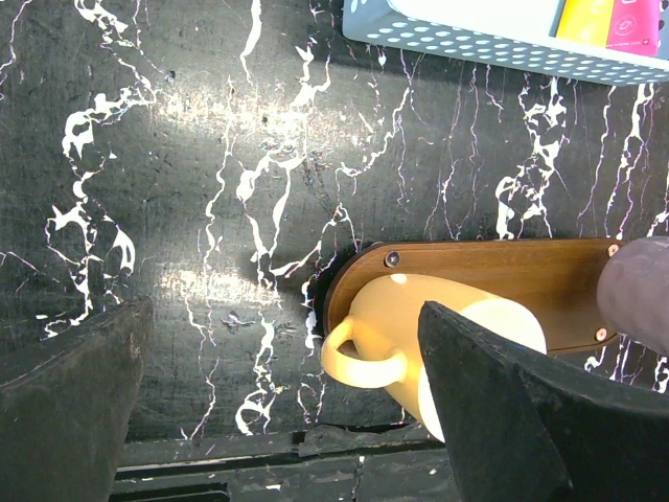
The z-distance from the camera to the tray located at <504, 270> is 36.6cm.
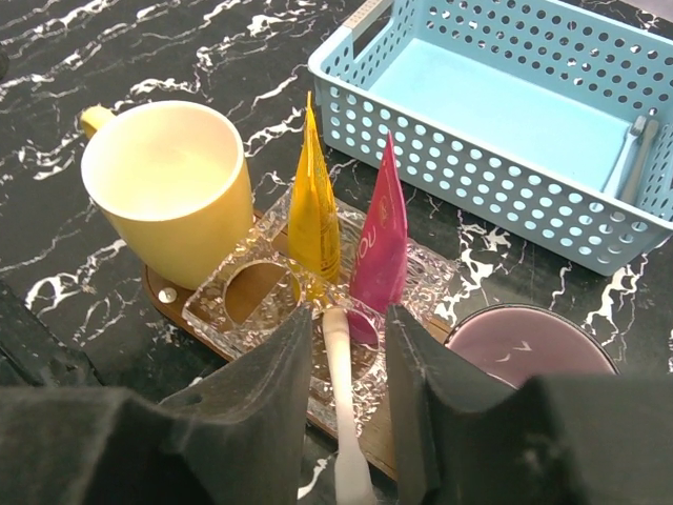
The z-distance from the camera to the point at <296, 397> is 9.7cm.
